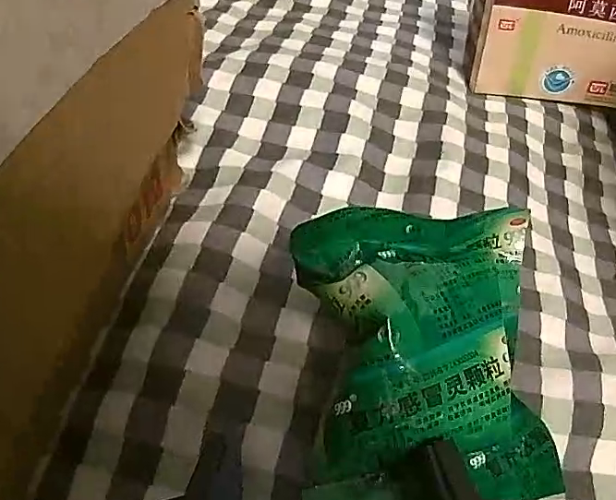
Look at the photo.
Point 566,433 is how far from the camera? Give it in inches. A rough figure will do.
5 inches.
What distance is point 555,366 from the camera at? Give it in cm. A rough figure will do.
15 centimetres.
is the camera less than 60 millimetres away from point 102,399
No.
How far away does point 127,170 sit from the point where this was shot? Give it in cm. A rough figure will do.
12 centimetres.
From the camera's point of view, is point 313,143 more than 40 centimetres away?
No.
